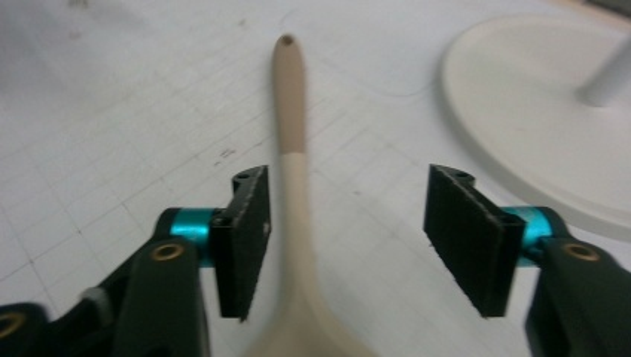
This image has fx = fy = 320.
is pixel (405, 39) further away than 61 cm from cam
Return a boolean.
false
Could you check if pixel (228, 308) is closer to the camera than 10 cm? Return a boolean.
true
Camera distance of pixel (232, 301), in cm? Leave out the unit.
7.5
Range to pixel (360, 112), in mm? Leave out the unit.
224
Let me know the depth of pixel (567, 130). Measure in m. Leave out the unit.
0.203
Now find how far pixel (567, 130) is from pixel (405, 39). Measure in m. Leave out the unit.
0.141
